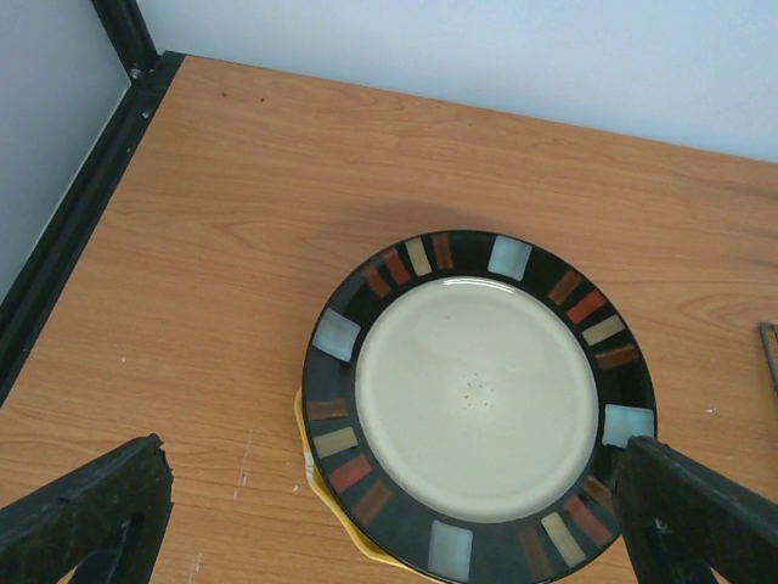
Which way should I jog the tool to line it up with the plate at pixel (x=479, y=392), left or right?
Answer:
Right.
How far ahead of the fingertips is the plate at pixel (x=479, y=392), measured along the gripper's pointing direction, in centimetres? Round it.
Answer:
Approximately 18 centimetres.
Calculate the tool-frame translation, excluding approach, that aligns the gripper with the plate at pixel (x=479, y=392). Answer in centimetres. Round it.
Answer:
6 centimetres to the right and 12 centimetres down.
